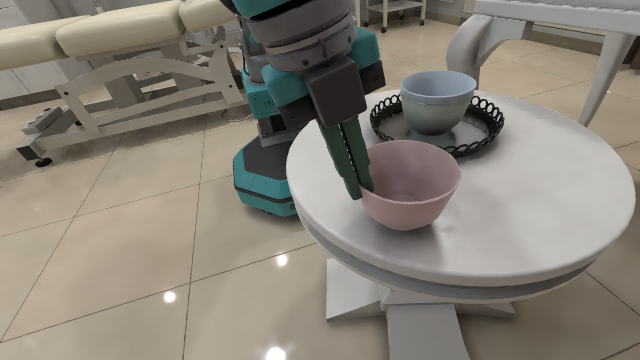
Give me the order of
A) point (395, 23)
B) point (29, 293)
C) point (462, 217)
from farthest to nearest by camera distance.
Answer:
point (395, 23) → point (29, 293) → point (462, 217)

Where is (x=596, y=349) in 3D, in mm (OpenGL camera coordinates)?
(570, -350, -569)

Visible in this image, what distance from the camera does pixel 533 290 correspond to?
0.963 ft

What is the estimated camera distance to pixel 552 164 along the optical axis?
372mm

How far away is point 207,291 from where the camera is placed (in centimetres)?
78.4

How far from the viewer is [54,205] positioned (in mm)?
1203

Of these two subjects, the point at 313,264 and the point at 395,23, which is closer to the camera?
the point at 313,264

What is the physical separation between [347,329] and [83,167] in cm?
157.0

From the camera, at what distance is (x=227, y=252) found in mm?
884

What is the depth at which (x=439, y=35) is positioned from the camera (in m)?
2.539

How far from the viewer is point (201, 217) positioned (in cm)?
102.7

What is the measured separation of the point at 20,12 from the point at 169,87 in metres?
1.324

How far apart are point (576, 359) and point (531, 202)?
0.492 meters

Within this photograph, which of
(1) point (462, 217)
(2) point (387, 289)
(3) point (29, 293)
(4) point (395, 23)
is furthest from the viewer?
(4) point (395, 23)

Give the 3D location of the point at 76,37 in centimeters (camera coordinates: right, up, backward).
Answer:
(-103.8, 60.7, -117.5)

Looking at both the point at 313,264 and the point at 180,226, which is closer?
the point at 313,264

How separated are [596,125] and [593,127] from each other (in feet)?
0.081

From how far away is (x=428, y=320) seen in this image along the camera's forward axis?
0.595 metres

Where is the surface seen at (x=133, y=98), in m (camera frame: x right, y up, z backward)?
(-1.097, 0.479, -1.621)

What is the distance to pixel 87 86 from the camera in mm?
1365

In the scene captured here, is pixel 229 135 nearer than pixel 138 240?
No

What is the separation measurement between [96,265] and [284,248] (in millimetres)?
631

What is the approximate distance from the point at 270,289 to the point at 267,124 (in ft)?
1.970
